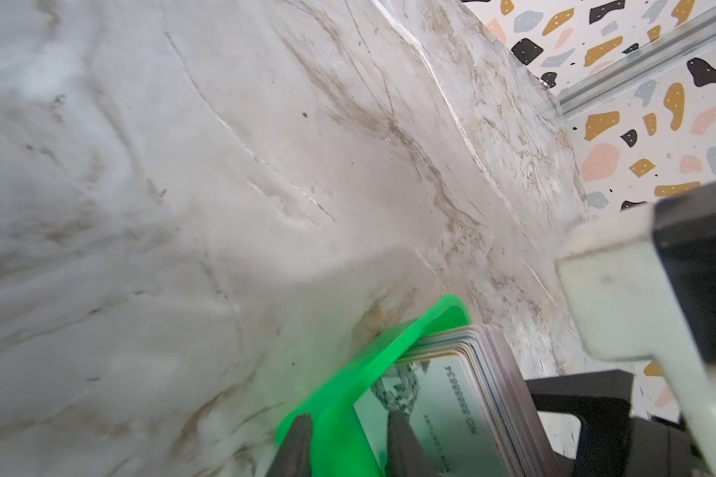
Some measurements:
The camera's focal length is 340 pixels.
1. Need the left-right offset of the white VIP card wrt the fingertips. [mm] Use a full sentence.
For the fingers to line up with the white VIP card, the hand should shift 28 millimetres right.
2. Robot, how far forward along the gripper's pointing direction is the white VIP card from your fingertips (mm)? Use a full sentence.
Only counting the approach direction, the white VIP card is forward of the fingertip plane by 22 millimetres.
